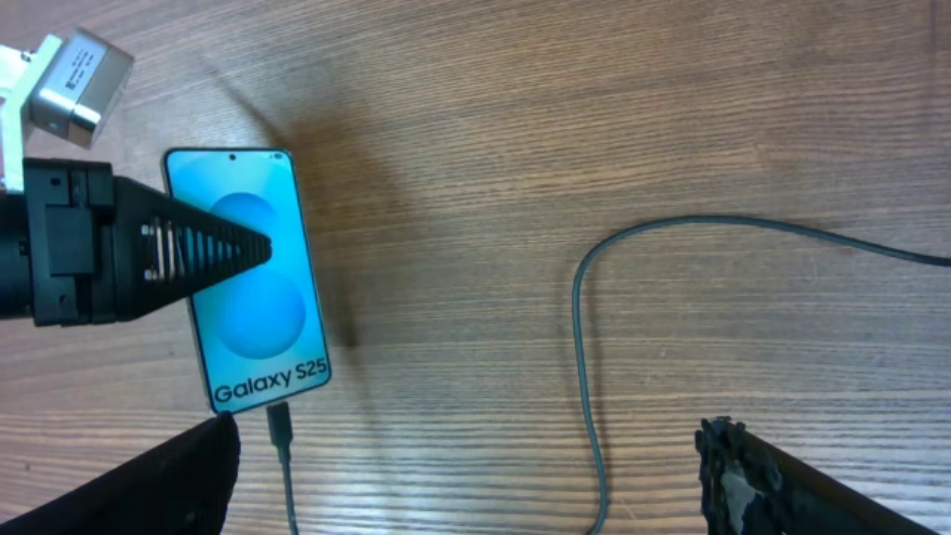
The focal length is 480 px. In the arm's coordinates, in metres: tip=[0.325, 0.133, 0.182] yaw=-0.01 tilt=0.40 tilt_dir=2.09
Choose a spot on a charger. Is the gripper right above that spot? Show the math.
Charger: pixel (578, 321)
Where the gripper would land: (541, 300)
Error right in the picture: about 0.022 m
Error up in the picture: about -0.012 m
Picture right, in the arm's axes = (cos(yaw), sin(yaw)) = (cos(-0.01), sin(-0.01)) = (1.000, -0.010)
Picture up, in the arm's axes = (-sin(yaw), cos(yaw)) = (0.010, 1.000)
Move = error right * picture right + error up * picture up = 0.022 * (1.000, -0.010) + (-0.012) * (0.010, 1.000) = (0.022, -0.012) m
Goal = tip + move = (0.325, 0.133) + (0.022, -0.012) = (0.347, 0.121) m
Length of the move = sqrt(0.022^2 + (-0.012)^2) = 0.025 m
Lined up (within 0.02 m)? 0.025 >= 0.02, so no
